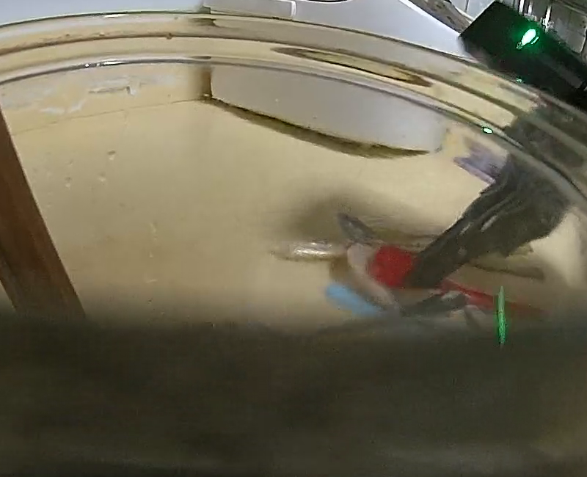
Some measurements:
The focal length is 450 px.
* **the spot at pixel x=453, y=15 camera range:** 447mm
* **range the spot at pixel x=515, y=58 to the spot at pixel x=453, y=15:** 345mm
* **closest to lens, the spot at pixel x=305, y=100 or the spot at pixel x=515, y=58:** the spot at pixel x=515, y=58
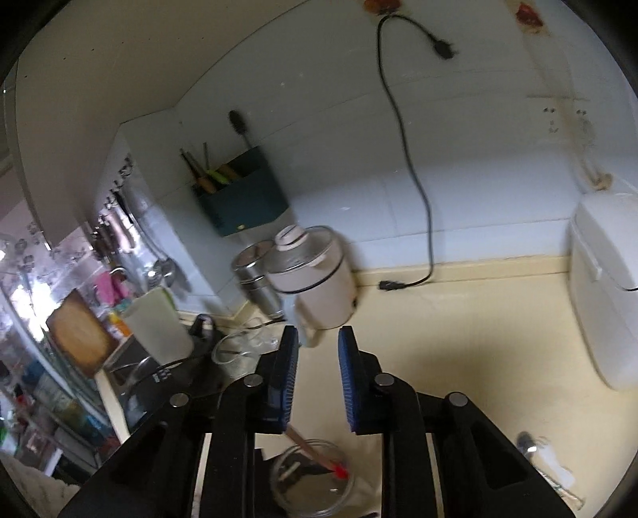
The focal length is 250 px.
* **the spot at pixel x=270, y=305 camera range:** 642mm
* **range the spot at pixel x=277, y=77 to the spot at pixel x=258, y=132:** 141mm
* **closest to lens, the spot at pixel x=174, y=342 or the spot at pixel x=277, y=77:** the spot at pixel x=277, y=77
